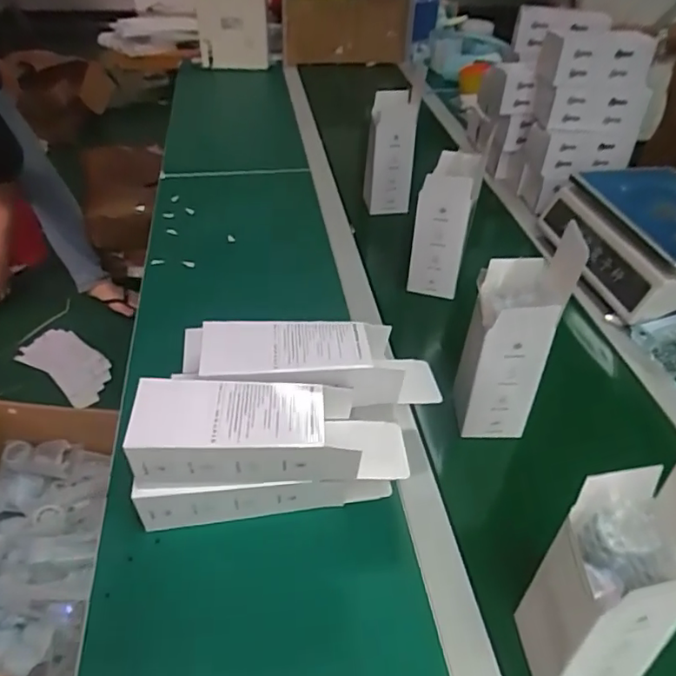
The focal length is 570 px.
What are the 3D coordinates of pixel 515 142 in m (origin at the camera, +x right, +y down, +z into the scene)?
(0.351, -0.387, 1.129)

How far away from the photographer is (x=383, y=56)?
2018mm

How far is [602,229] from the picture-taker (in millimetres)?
916

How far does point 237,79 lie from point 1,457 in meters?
1.224

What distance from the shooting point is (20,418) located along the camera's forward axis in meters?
1.250

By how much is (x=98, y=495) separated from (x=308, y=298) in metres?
0.621

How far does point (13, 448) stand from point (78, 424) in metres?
0.166

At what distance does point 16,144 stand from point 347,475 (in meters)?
1.643

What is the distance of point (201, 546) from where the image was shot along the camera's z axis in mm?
546

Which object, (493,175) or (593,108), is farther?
(493,175)

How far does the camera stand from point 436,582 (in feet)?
2.149

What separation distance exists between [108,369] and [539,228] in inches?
51.34

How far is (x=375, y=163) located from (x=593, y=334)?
0.462m

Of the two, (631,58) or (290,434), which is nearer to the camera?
(290,434)

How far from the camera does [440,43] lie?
5.765 feet

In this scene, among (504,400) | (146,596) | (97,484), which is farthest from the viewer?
(97,484)

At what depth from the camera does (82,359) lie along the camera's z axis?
1766 millimetres

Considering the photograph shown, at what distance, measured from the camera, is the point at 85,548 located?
111.1 centimetres

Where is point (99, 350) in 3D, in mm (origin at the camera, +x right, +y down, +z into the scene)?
(-754, 40, 1808)

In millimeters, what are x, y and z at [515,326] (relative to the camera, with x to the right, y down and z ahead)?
(173, -11, 556)

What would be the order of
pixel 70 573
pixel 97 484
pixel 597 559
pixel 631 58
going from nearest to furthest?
pixel 597 559 → pixel 631 58 → pixel 70 573 → pixel 97 484

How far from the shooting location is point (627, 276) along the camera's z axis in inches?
32.33

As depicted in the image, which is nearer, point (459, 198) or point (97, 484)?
point (459, 198)
